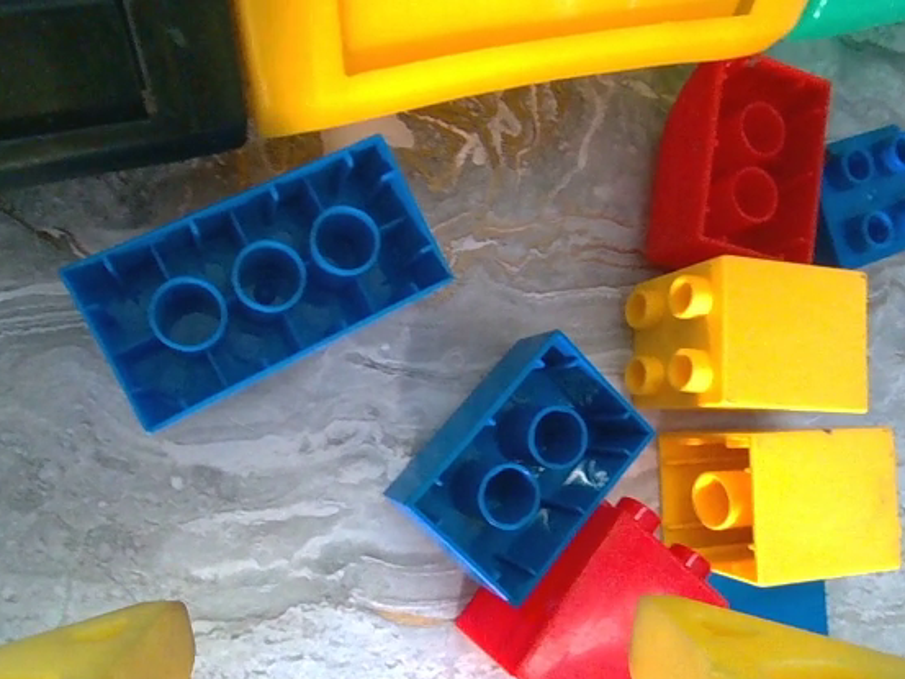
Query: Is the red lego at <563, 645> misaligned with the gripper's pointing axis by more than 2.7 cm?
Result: yes
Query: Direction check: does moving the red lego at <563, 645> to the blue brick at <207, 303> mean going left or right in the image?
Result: left
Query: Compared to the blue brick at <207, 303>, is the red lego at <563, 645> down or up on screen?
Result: down
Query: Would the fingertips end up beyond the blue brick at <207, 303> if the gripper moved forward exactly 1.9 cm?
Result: no
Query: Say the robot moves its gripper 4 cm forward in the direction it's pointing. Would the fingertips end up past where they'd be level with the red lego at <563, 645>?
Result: yes
